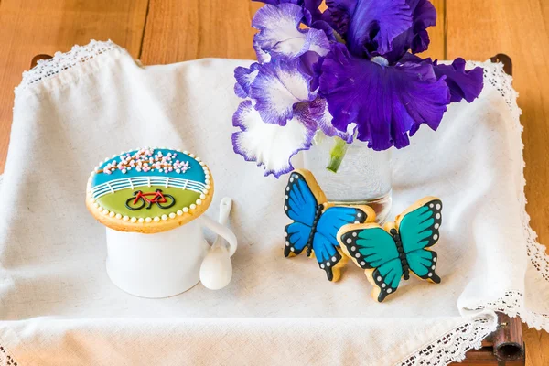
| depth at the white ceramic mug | 0.92 m |
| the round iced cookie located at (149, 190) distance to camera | 0.91 m |
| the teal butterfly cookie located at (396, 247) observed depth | 0.91 m |
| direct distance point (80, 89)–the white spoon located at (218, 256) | 0.21 m |
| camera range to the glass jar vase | 0.95 m |
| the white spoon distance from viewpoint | 0.94 m |
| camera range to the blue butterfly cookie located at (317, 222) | 0.94 m |
